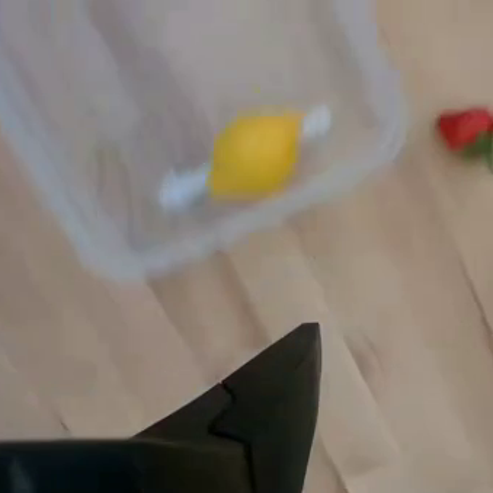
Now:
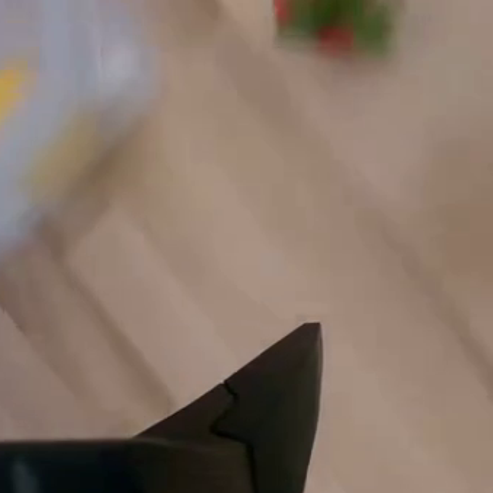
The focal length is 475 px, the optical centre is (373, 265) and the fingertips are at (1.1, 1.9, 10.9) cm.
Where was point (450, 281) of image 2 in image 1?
[489, 311]
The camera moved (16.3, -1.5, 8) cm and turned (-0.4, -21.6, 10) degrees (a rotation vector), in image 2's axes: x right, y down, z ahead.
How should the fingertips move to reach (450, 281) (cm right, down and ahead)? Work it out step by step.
Same point in image 1: (489, 311)
Lens distortion: small
Without the rotation = (489, 311) rotated by (0.4, 21.6, -10) degrees = (716, 274)
Parallax in x = 716 - 450 = 266 px
Pixels from centre = 716 - 373 = 343 px
Depth = (focal length × move right - pixels from centre × move ahead) / parallax = (475 × 16.3 - 343 × 8) / 266 = (7742.5 - 2744) / 266 = 4998.5 / 266 = 18.8 cm
Right of the camera = (x - centre x) × depth / focal length = (450 - 373) × 18.8 / 475 = 3.0 cm
Down from the camera = (y - centre y) × depth / focal length = (281 - 265) × 18.8 / 475 = 0.6 cm
From the fingertips = (right, down, depth) - fingertips = (3.0, 0.6, 18.8) - (1.1, 1.9, 10.9) = (1.9, -1.3, 7.9) cm
Between the fingers? no
